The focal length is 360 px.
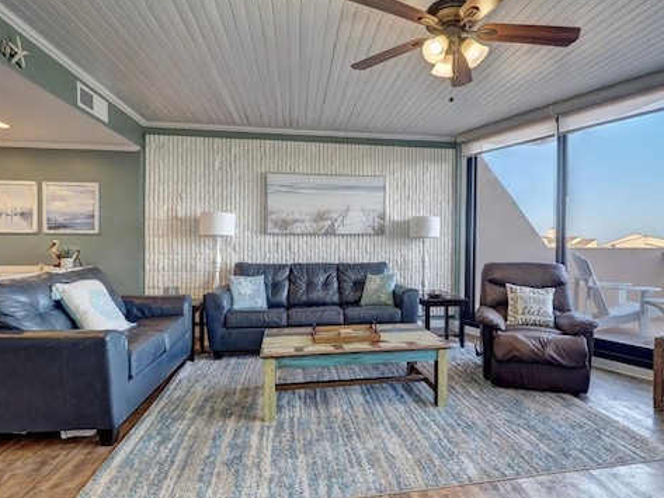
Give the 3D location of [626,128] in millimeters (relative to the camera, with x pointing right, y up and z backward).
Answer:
(2922, 1194, -3430)

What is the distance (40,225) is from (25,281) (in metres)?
2.39

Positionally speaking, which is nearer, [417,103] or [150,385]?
[150,385]

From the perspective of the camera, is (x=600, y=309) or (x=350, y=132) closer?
(x=600, y=309)

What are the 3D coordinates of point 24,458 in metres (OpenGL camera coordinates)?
(-1.74, -1.19, -2.14)

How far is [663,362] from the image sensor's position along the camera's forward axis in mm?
2509

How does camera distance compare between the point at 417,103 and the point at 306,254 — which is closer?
the point at 417,103

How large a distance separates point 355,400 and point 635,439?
1.79m

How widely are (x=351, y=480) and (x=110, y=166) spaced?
4.54 metres

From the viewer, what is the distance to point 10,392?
2154 mm

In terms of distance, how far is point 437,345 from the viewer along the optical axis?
2528 mm

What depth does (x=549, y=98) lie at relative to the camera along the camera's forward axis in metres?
3.64

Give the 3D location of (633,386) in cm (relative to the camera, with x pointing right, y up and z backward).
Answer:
(260, -118, -298)

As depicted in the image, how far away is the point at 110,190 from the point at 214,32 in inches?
115

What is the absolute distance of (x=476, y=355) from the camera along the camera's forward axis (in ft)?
12.5

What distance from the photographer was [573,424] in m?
2.32

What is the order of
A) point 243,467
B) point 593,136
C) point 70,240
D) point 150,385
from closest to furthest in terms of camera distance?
point 243,467 → point 150,385 → point 593,136 → point 70,240

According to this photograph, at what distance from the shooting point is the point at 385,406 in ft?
8.71

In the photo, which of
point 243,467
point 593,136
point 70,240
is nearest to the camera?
point 243,467

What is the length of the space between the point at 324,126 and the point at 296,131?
40 cm

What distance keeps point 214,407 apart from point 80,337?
3.31 ft

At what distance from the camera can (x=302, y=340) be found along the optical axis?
2709 mm

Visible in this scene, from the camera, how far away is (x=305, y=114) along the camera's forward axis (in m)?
4.23
